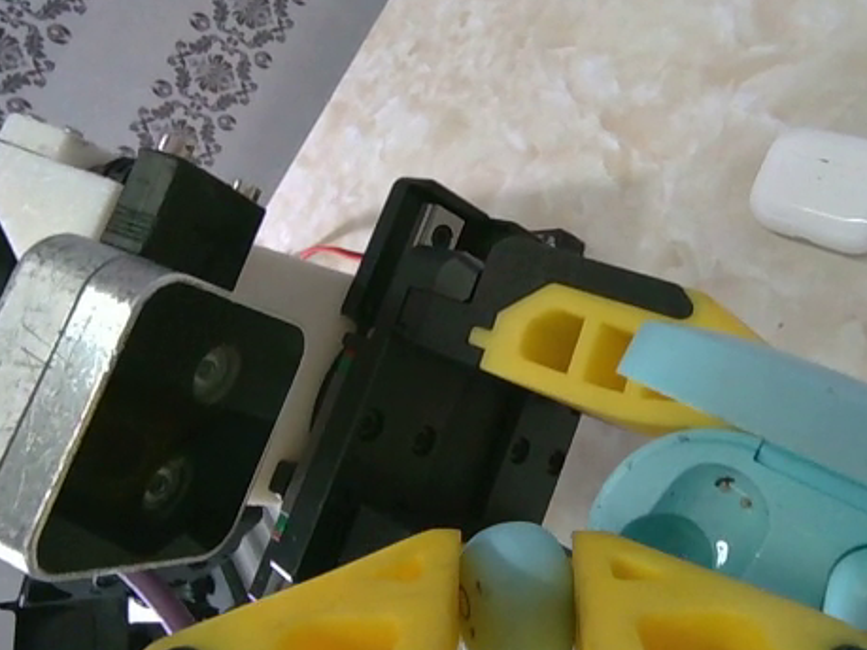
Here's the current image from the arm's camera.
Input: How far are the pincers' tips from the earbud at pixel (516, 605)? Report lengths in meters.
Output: 0.008
